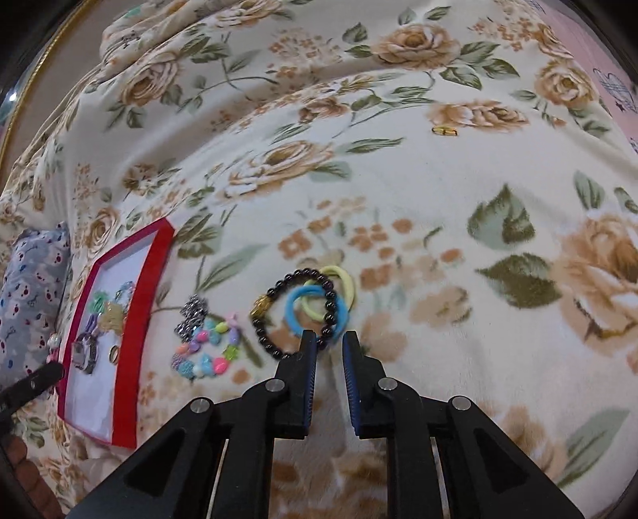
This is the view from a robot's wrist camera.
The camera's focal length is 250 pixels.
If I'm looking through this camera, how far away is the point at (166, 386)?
Roughly 15.4 cm from the viewpoint.
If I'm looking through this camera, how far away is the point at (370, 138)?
Roughly 24.7 cm from the viewpoint.
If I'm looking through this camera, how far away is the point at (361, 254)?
Roughly 16.5 cm from the viewpoint.
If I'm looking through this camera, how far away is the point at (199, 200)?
Roughly 31.3 cm from the viewpoint.
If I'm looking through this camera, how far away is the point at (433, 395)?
Roughly 9.5 cm from the viewpoint.
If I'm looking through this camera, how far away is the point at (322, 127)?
Roughly 30.3 cm from the viewpoint.
